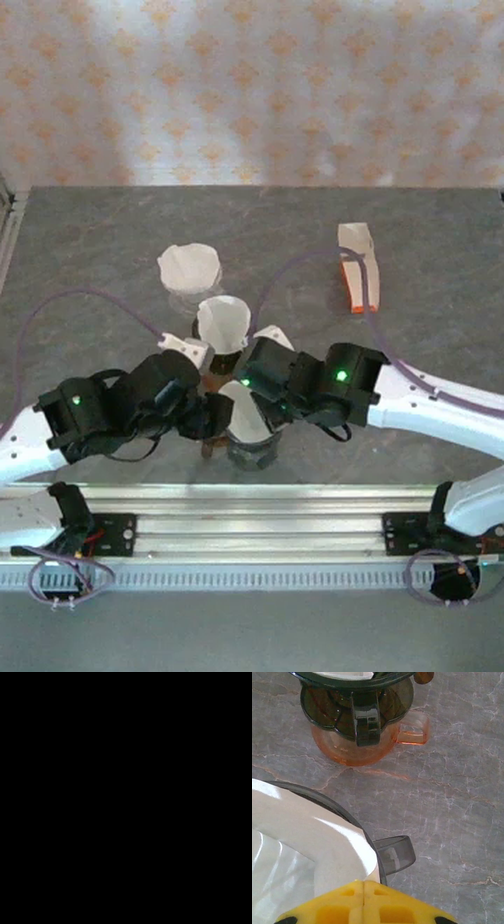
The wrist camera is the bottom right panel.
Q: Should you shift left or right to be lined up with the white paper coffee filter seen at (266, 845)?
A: Left, as far as I can tell.
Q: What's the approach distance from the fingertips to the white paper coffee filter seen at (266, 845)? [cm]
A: Looks like 5.5 cm.
